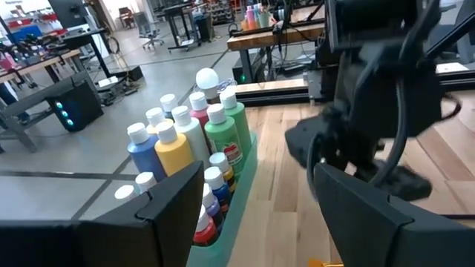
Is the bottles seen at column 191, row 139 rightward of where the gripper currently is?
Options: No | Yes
No
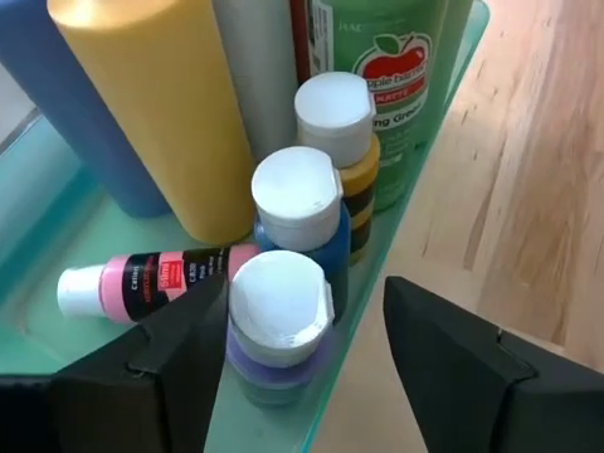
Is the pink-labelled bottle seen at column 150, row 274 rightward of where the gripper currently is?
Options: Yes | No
No
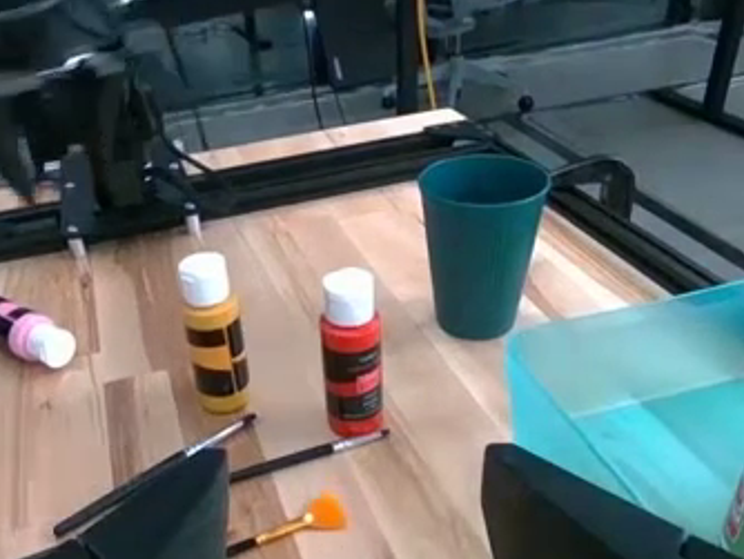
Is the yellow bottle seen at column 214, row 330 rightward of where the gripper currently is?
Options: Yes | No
No
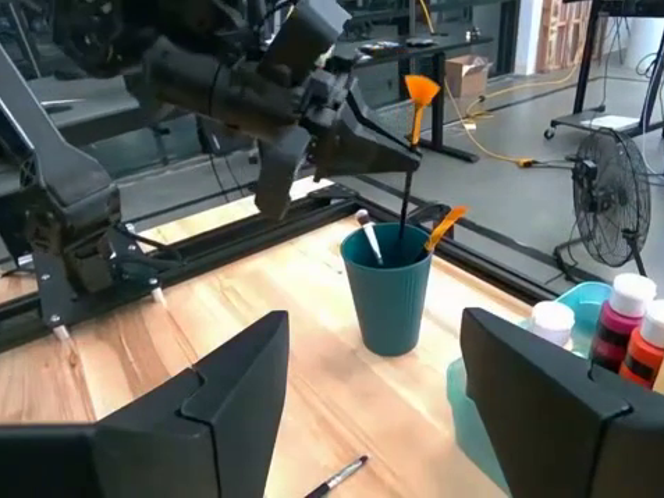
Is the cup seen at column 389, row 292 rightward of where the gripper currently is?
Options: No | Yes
Yes
